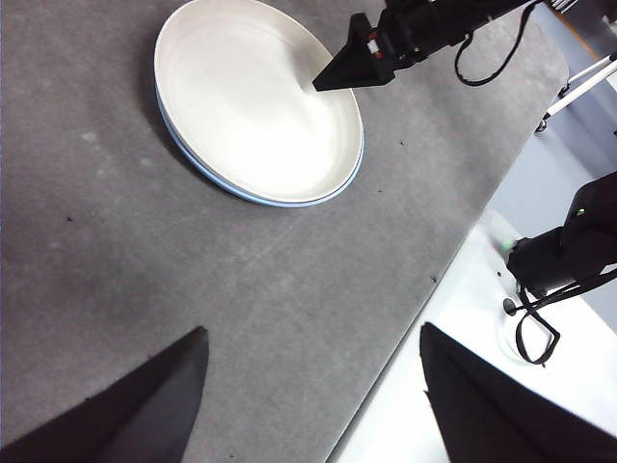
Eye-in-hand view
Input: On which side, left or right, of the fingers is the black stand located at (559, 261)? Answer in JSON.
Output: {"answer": "right"}
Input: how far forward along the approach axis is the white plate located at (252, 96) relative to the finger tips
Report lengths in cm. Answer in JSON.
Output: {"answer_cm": 33.5}
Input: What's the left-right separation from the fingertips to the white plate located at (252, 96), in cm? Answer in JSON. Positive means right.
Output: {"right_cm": -6.2}
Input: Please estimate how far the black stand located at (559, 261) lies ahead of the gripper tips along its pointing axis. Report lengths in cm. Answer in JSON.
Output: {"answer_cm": 30.1}
